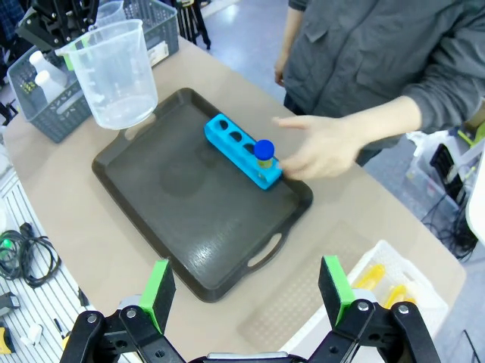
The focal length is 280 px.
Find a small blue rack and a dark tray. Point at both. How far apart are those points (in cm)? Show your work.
Small blue rack: pixel (224, 134), depth ≈ 51.4 cm
Dark tray: pixel (204, 215), depth ≈ 51.5 cm
Gap across the image ≈ 15.9 cm
Depth gap = 51.5 - 51.4 = 0.1 cm
Total distance = √(gap across the image² + depth gap²) = √(15.9² + 0.1²) = 15.9 cm
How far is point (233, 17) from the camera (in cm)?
207.7
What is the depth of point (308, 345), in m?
0.434
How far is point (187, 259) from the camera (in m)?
0.485
